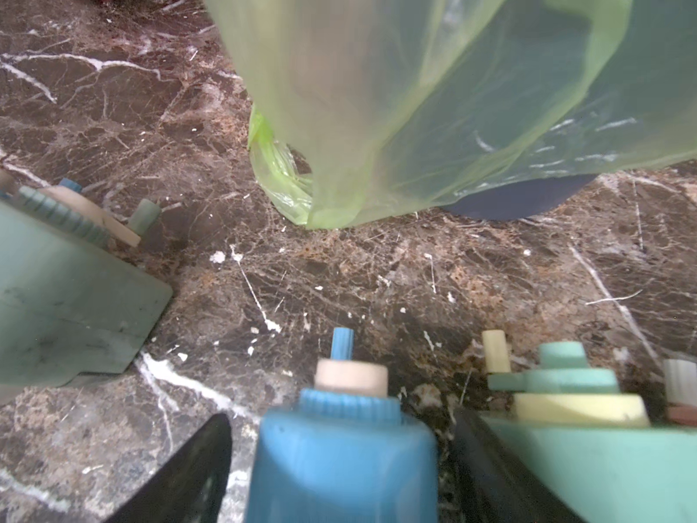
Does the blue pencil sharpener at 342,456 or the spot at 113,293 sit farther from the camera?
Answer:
the spot at 113,293
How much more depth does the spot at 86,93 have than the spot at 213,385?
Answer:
around 3.1 inches
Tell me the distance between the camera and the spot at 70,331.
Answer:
around 4.8 inches
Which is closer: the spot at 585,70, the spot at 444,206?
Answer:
the spot at 585,70
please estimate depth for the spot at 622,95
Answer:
around 3.1 inches
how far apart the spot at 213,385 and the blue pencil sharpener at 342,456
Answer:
around 4.6 inches
